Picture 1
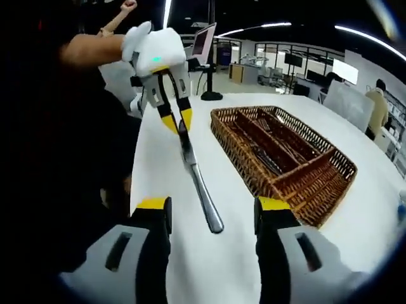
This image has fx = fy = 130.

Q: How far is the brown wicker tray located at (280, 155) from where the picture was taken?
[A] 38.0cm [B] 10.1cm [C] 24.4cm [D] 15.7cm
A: C
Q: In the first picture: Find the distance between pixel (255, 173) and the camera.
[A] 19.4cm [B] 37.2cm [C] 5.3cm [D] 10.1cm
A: A
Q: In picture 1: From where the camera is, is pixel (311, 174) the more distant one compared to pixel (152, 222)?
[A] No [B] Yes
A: B
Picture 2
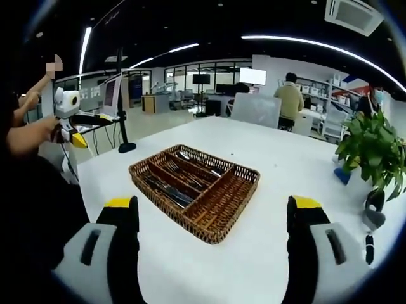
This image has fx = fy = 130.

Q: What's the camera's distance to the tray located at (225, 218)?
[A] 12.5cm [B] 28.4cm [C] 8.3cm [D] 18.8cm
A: B
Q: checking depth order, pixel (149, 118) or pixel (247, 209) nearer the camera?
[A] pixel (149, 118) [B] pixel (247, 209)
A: B
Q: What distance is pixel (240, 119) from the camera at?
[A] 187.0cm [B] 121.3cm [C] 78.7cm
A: B
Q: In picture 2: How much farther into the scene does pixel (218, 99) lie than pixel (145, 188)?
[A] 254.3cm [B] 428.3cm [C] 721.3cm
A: B
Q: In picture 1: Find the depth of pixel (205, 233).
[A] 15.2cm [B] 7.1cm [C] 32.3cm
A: A
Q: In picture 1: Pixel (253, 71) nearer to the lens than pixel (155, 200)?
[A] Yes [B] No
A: B
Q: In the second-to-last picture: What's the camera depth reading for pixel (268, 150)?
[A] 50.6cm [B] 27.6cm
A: B
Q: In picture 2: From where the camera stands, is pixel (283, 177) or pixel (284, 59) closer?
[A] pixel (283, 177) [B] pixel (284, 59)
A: A
